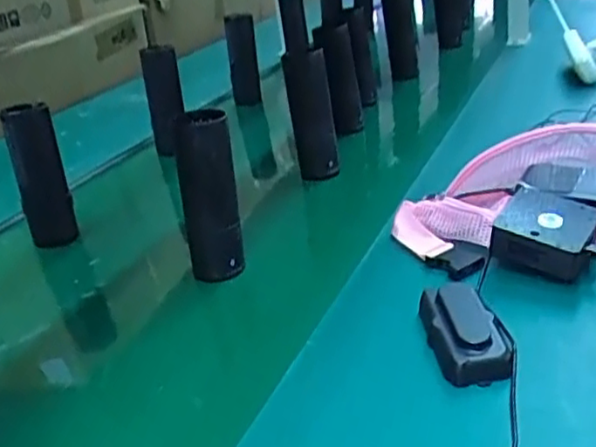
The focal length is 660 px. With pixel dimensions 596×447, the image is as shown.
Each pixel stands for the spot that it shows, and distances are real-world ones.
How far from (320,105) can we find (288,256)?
0.650ft

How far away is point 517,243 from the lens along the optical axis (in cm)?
57.3

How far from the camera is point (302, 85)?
0.820 m

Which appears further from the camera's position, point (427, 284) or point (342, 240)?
point (342, 240)

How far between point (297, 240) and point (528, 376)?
0.435 meters

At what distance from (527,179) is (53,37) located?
1.005 metres

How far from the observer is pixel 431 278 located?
0.585m

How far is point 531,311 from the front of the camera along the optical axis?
54.1cm

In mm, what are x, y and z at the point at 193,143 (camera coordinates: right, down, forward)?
(-98, -75, 624)

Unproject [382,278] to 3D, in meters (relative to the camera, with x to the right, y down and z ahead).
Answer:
(0.076, 0.049, 0.590)

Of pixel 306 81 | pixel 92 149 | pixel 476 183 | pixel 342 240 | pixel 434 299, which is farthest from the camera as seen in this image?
pixel 92 149

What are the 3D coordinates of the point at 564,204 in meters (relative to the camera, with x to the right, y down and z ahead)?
(0.241, -0.017, 0.594)

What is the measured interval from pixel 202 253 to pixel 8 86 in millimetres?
764

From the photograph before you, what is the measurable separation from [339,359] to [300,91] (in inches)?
16.25

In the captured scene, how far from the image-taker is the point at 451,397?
469 millimetres

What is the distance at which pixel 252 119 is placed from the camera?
124.6cm

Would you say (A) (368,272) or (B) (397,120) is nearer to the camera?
(A) (368,272)

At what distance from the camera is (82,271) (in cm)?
82.9

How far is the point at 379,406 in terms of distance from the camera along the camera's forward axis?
0.468 metres

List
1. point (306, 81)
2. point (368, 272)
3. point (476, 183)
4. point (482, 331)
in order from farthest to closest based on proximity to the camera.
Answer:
1. point (306, 81)
2. point (476, 183)
3. point (368, 272)
4. point (482, 331)

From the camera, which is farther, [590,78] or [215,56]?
[215,56]

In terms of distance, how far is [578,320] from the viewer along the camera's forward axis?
1.746 feet

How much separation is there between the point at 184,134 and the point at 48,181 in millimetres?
247
